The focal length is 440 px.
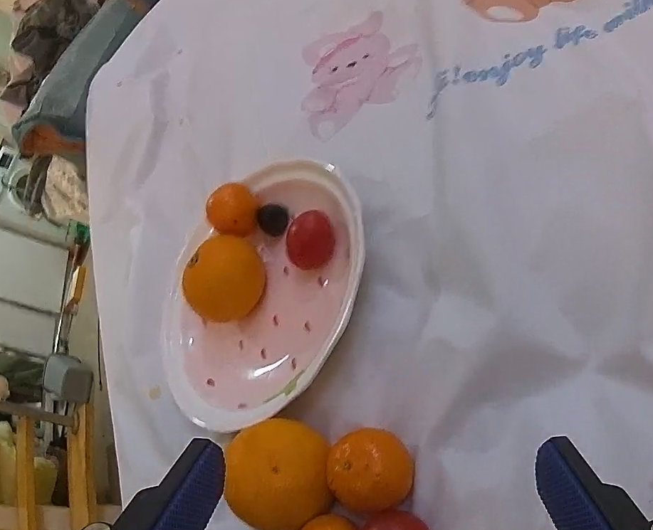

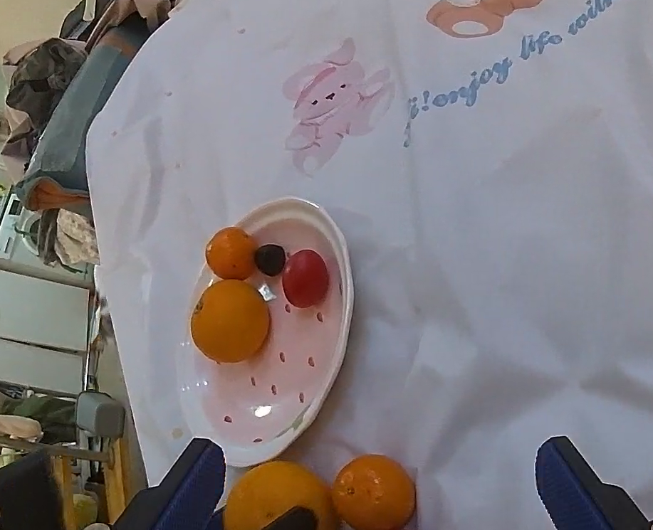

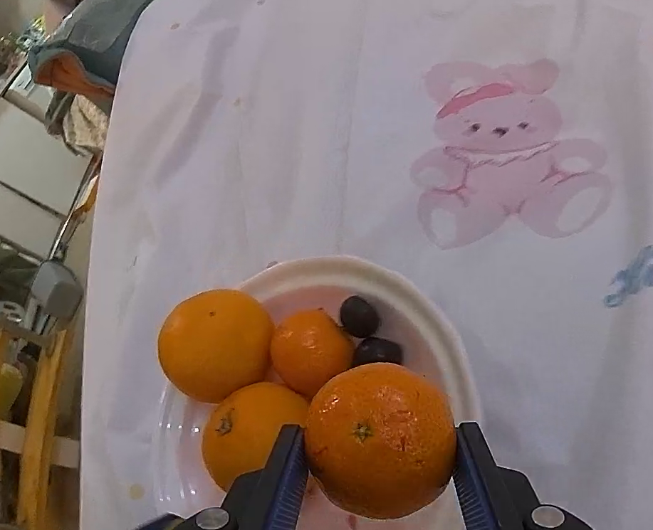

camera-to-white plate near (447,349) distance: 179 mm
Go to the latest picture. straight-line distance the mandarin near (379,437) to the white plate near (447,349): 88 mm
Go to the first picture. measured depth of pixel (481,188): 220 mm
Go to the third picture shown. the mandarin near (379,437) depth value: 99 mm
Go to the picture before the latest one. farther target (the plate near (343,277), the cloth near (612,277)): The plate
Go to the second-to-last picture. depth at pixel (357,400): 247 mm
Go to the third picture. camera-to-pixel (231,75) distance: 408 mm
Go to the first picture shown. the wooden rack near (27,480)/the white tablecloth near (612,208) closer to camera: The white tablecloth
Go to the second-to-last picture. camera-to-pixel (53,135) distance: 547 mm
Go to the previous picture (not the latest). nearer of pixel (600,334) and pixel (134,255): Pixel (600,334)
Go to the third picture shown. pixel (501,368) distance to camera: 177 mm
